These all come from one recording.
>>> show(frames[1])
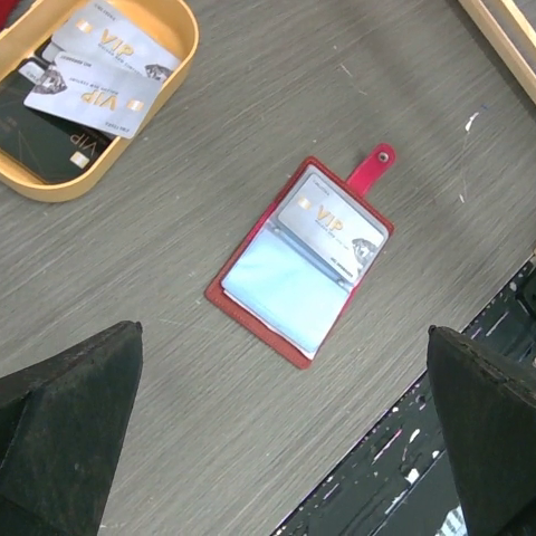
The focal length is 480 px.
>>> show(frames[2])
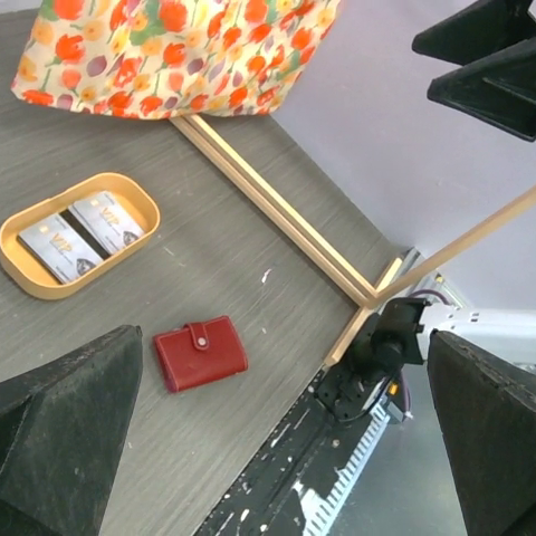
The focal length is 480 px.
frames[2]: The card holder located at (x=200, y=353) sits 23.1 in from the camera.
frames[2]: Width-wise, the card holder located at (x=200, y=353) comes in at 3.0 in.
